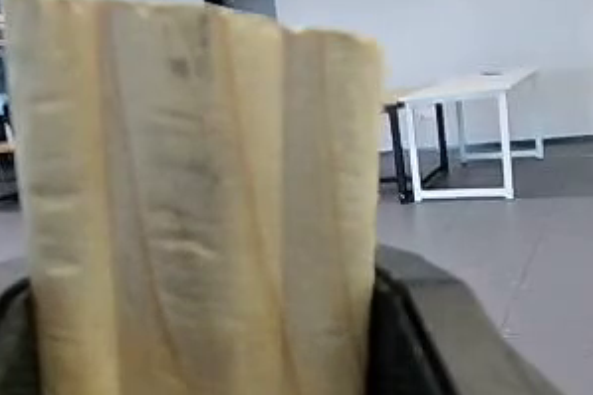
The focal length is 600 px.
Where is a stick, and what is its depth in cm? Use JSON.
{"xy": [197, 141], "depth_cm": 6.9}
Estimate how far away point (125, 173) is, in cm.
7.0
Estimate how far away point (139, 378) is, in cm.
7.4
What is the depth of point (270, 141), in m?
0.069
